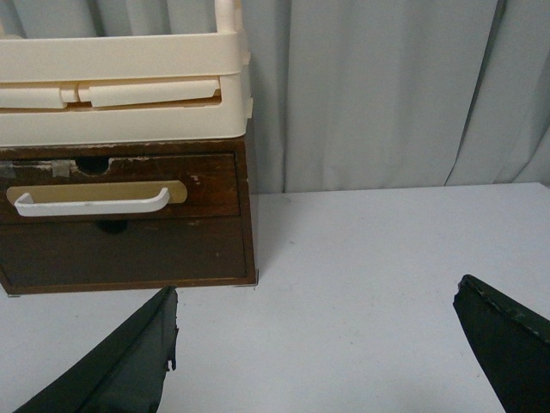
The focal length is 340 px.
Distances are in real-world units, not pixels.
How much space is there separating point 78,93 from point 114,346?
0.350m

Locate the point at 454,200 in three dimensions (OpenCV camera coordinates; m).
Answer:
(0.359, -0.021, 0.684)

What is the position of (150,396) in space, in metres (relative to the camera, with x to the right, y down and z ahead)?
(-0.030, 0.045, 0.083)

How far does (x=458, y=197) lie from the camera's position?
693mm

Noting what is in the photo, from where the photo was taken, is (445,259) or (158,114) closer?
(158,114)

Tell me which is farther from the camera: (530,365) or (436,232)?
(436,232)

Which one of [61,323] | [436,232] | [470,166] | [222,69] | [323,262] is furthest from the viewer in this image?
[470,166]

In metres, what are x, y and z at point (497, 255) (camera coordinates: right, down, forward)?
(0.354, 0.071, 0.541)

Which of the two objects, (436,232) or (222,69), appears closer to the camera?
(222,69)

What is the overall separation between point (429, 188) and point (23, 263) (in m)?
0.724

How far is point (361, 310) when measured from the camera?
450 millimetres

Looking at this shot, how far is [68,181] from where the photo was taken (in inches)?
15.17

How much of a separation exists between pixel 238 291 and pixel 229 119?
24.0cm

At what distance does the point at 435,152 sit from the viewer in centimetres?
67.2

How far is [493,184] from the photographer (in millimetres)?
733

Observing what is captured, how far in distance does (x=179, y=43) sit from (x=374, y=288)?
0.390 metres

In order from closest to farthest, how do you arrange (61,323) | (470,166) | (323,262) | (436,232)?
(61,323) < (323,262) < (436,232) < (470,166)

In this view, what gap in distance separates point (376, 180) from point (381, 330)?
36.7cm

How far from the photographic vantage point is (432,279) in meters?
0.498

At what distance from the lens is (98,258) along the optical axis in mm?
448

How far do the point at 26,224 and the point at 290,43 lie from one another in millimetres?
458

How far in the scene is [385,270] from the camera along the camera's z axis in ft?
1.690

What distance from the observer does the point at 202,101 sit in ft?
1.185
